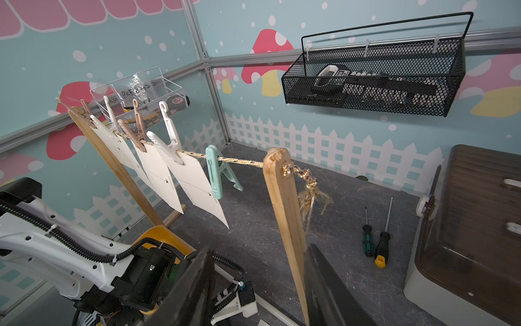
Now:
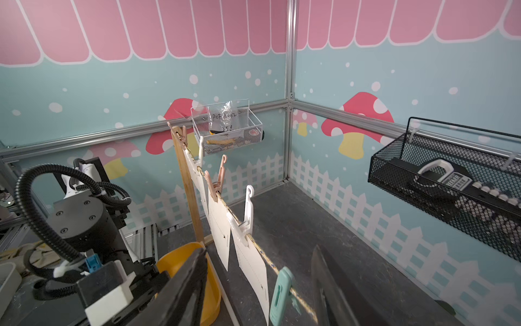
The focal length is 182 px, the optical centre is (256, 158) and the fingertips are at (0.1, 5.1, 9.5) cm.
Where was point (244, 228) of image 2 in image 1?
[172, 146]
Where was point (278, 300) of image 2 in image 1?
[213, 174]
